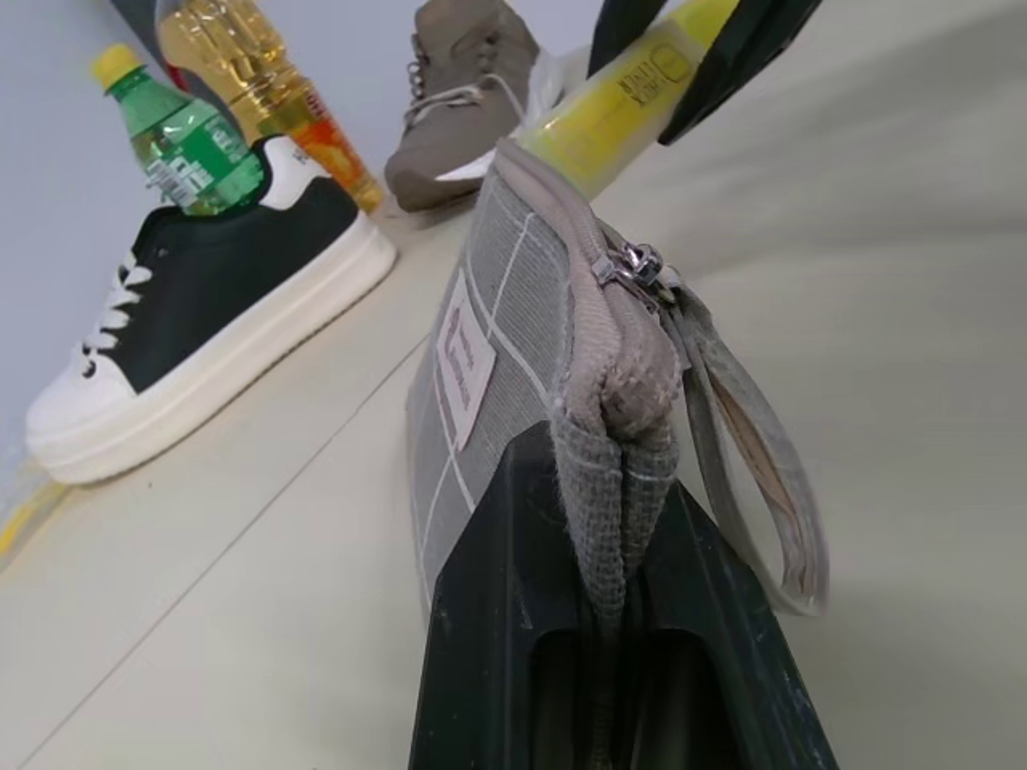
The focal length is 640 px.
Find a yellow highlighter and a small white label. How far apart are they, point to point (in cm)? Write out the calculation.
Yellow highlighter: at (615, 116), depth: about 17.8 cm
Small white label: at (466, 353), depth: about 15.0 cm
Offset across the image: about 8.0 cm
Depth offset = 17.8 - 15.0 = 2.8 cm
Distance = sqrt(offset across the image^2 + depth offset^2) = sqrt(8.0^2 + 2.8^2) = 8.5 cm
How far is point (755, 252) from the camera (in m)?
0.241
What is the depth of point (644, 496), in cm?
6.4
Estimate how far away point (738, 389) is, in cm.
11.3
